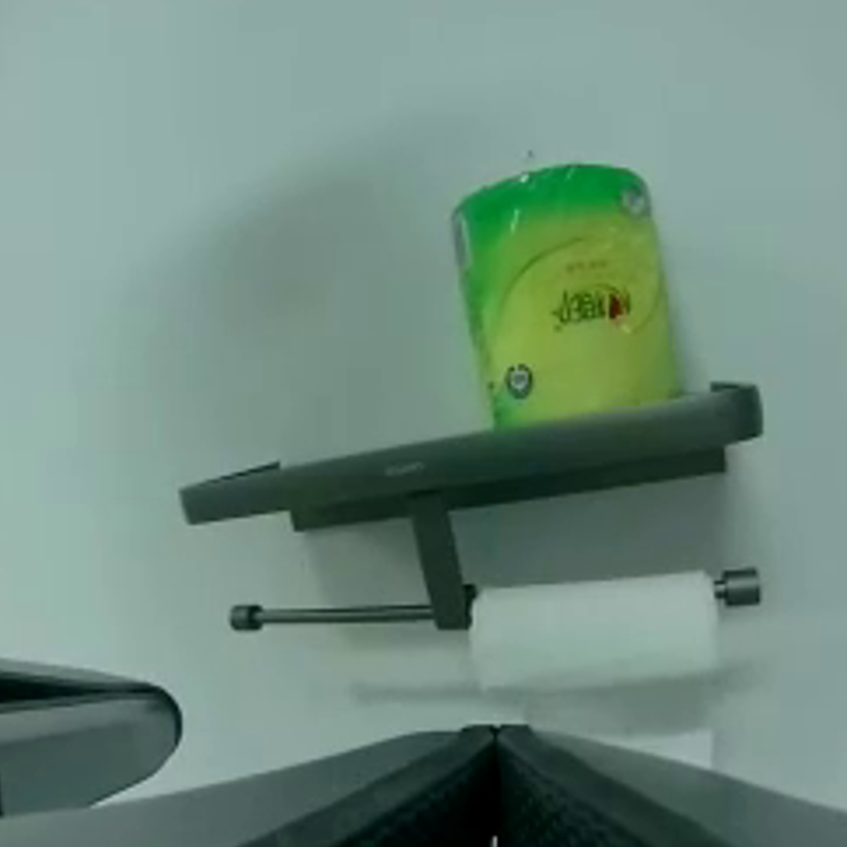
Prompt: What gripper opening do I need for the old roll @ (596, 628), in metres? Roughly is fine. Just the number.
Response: 0.05

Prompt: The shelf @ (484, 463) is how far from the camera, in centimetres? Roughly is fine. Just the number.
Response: 21

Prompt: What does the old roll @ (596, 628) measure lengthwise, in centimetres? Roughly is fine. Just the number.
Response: 11

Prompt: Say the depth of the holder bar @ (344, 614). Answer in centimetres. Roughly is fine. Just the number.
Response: 27

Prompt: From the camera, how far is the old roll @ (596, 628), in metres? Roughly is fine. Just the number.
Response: 0.22

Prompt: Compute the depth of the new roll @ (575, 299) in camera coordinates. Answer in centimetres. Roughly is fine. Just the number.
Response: 20

